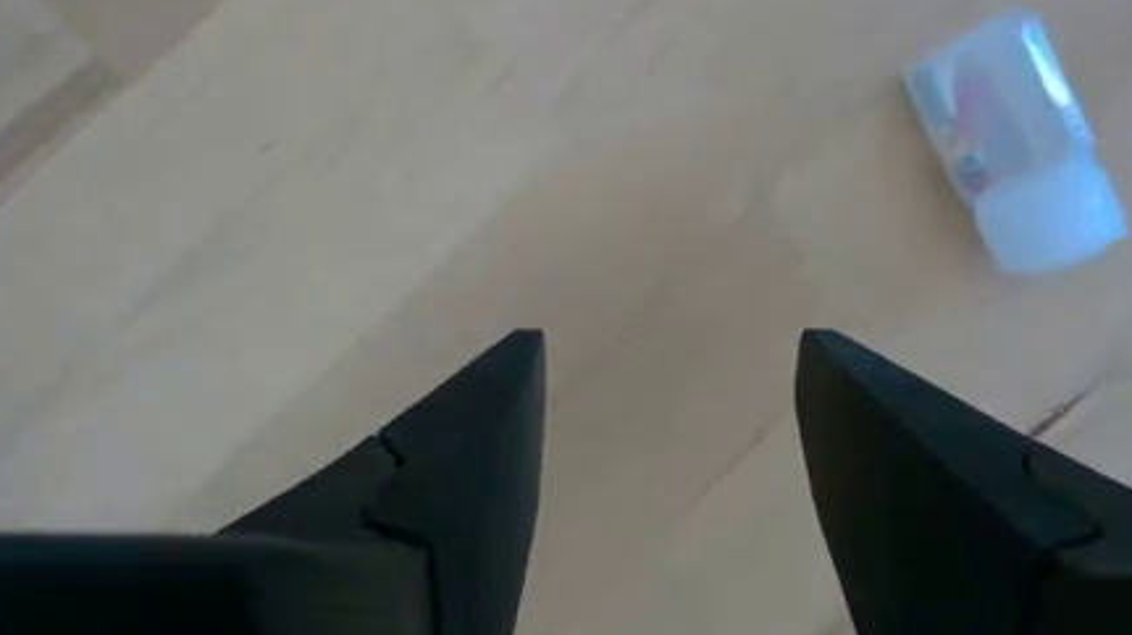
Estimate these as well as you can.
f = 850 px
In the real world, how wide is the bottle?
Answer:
Approx. 0.043 meters.
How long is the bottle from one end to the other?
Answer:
Approx. 0.072 meters.
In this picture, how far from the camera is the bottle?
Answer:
Approx. 0.241 meters.
